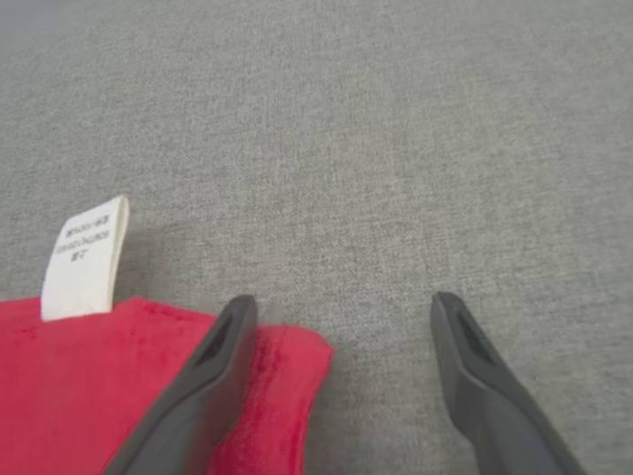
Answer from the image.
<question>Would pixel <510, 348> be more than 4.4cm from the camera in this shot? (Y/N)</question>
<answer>Y</answer>
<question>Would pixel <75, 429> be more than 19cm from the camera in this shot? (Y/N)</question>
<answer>N</answer>
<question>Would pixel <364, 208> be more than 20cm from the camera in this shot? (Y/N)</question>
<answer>N</answer>
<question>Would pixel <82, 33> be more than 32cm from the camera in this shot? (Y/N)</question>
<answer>N</answer>
